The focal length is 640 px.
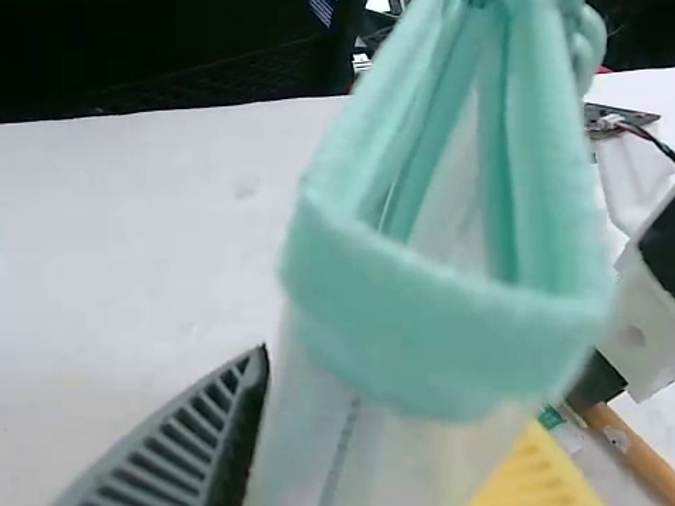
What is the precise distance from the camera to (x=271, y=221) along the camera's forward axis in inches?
13.81

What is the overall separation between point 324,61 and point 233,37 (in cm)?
11.5

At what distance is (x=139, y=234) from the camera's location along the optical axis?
0.330m

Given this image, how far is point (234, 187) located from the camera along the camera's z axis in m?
0.367

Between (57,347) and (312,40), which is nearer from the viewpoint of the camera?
(57,347)

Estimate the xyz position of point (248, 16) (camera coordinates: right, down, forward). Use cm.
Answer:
(-9.3, -24.8, 67.0)

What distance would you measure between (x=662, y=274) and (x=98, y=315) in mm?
229

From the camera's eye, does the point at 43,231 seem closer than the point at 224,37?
Yes

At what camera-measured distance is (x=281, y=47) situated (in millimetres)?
705

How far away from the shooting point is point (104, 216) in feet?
1.099

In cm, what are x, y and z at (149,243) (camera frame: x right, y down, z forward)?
(-9.7, -0.5, 32.7)

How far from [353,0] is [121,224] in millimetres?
458

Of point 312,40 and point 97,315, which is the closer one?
point 97,315

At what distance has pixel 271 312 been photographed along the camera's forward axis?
307mm

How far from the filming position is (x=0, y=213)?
0.324m

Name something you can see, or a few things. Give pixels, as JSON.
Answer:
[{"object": "pouch", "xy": [454, 282]}]

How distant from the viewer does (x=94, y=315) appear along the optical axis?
29.1 cm

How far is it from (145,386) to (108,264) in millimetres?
74
